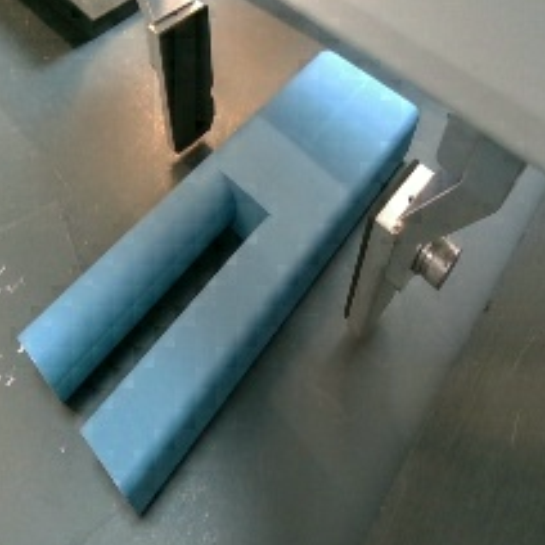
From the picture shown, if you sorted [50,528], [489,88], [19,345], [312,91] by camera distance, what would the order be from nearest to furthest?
1. [489,88]
2. [50,528]
3. [19,345]
4. [312,91]

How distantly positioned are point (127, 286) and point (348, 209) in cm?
7.6

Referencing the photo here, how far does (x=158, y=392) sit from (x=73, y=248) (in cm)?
6.9

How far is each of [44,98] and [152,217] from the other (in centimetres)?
9.7

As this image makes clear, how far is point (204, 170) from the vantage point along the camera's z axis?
0.14 meters

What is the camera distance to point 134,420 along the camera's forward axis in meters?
0.10

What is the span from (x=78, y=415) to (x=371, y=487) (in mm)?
89

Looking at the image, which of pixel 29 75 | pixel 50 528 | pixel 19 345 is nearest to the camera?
pixel 50 528

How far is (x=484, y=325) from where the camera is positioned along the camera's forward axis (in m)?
0.13

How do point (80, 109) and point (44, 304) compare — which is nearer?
point (44, 304)

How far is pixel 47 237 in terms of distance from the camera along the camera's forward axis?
0.15 meters

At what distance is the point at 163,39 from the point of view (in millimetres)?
147

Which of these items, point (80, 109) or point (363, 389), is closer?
point (363, 389)

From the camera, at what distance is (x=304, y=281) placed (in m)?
0.13

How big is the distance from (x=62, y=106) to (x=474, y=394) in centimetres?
18.7

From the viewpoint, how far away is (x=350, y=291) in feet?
0.44

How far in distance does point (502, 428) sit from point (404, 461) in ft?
0.08

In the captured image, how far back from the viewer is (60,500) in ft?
0.35

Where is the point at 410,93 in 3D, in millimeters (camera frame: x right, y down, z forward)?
(68, -66, 203)

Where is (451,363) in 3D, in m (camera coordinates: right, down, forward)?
(0.059, 0.023, 0.136)

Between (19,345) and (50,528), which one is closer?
(50,528)

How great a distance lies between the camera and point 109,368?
0.12 m

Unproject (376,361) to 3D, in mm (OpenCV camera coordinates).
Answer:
(34, 22, 134)
